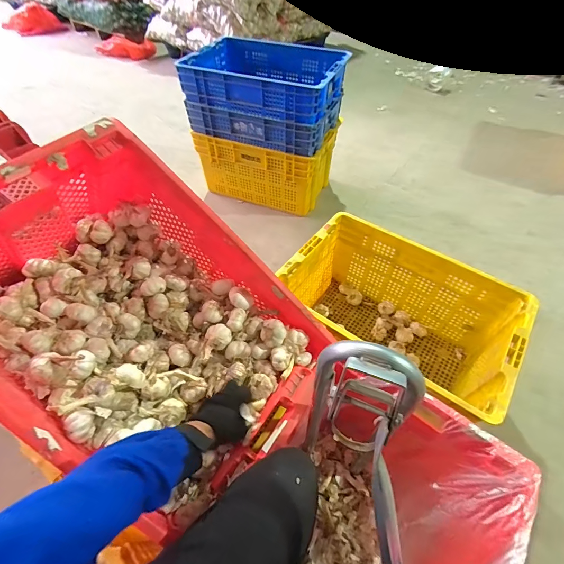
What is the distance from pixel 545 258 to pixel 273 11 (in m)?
1.530

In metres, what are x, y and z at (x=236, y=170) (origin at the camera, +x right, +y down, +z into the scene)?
(-0.178, -0.434, 1.235)

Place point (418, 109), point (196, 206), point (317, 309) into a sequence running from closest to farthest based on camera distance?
1. point (196, 206)
2. point (317, 309)
3. point (418, 109)

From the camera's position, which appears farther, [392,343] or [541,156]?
[541,156]

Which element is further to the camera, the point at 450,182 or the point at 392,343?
the point at 450,182

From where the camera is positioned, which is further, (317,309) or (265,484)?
(317,309)

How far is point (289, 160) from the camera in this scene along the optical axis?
1.104 meters

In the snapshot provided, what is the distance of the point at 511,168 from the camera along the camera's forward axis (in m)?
1.284

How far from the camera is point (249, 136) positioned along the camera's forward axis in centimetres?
109.3

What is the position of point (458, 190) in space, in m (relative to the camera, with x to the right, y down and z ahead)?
(0.713, -0.371, 1.285)

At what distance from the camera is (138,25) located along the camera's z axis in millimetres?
1722

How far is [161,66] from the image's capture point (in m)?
1.830

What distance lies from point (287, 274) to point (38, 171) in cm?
53.6

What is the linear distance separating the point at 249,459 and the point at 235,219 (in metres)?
1.119

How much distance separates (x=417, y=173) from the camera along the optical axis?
134.4cm

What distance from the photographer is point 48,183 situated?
0.488 metres

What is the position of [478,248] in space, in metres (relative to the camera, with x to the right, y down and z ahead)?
(0.727, -0.125, 1.179)

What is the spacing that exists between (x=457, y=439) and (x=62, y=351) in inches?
28.82

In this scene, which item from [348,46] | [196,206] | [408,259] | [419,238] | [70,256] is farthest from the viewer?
[348,46]

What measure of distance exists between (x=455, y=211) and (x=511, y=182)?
0.797ft

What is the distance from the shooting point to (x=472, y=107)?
1491 millimetres

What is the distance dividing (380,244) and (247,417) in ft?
2.060

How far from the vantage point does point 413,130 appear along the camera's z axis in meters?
1.487
